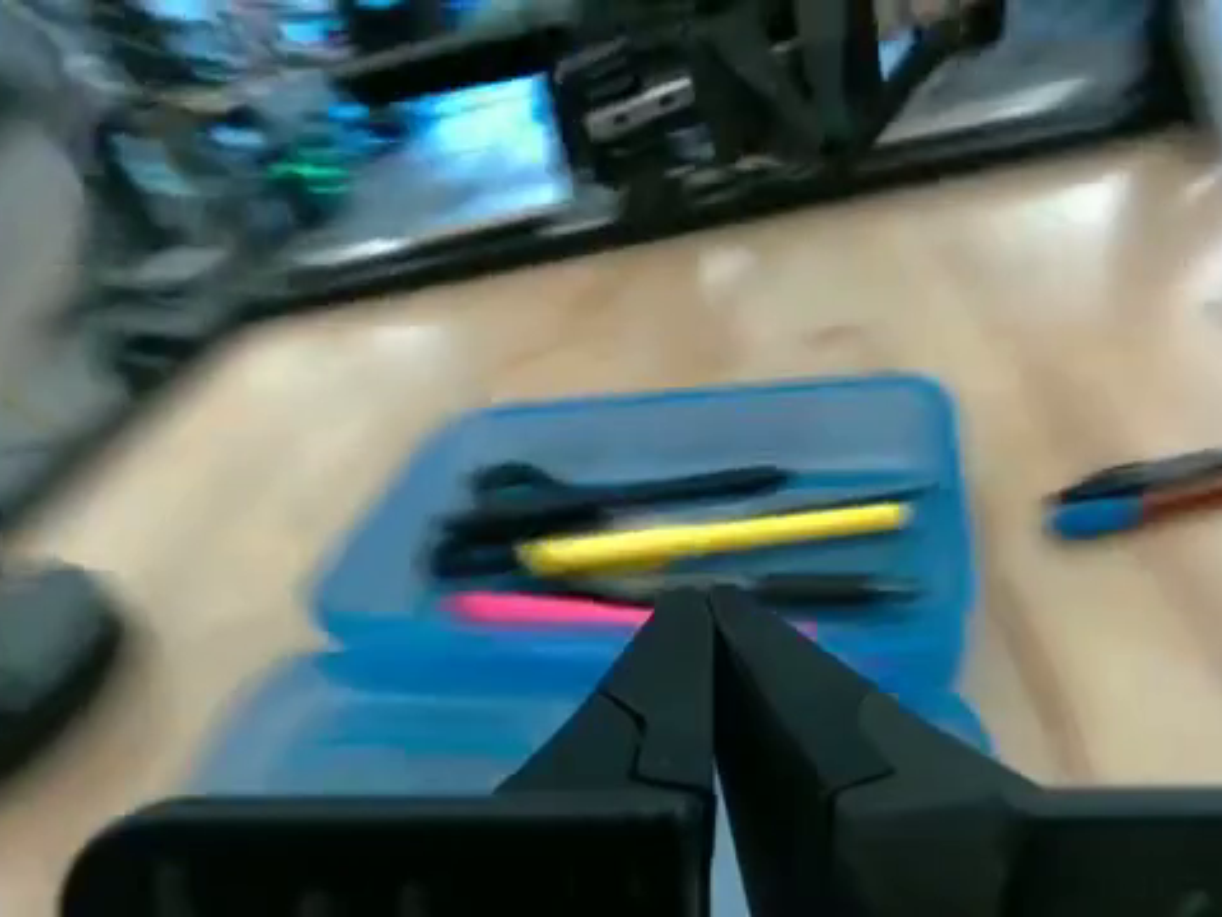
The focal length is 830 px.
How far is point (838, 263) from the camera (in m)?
0.54
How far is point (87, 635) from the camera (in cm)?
33.9
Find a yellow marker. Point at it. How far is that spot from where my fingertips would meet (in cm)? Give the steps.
Where the fingertips would meet: pixel (697, 614), depth ≈ 11.0 cm
Yellow marker: pixel (576, 556), depth ≈ 31.3 cm
Forward = object depth - fingertip depth = 31.3 - 11.0 = 20.3 cm
Right of the fingertips ≈ -2.7 cm
Down from the fingertips ≈ 1.4 cm
Distance = √(forward² + right² + down²) = √(20.3² + (-2.7)² + 1.4²) = 20.5 cm
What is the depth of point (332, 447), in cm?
47.4
